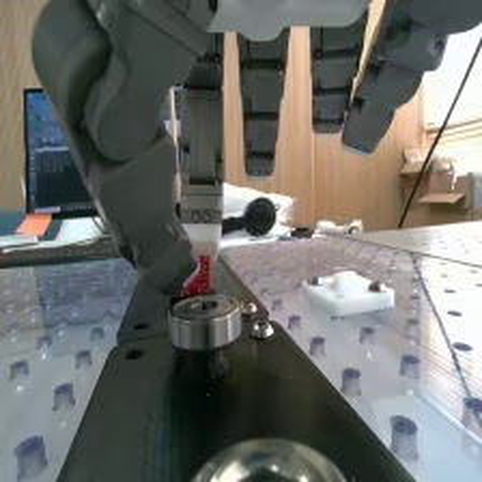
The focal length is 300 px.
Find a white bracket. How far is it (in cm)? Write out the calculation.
Position in the image: (349, 293)
Opposite edges: (306, 293), (394, 293)
Span in the image = 394 − 306 = 88 px
Real span ≈ 4.7 cm
Depth = focal length × real span / span in the image = 300 × 4.7 / 88 = 16.0 cm
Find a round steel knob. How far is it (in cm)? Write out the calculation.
Position in the image: (205, 321)
Opposite edges: (171, 328), (239, 317)
Span in the image = √((239 − 171)² + (328 − 317)²) = 69 px
Real span ≈ 2.1 cm
Depth = focal length × real span / span in the image = 300 × 2.1 / 69 = 9.1 cm
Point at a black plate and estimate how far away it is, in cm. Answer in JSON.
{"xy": [216, 414], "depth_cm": 7.6}
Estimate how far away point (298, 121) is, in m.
2.700
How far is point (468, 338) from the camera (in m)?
0.123
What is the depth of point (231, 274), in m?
0.207
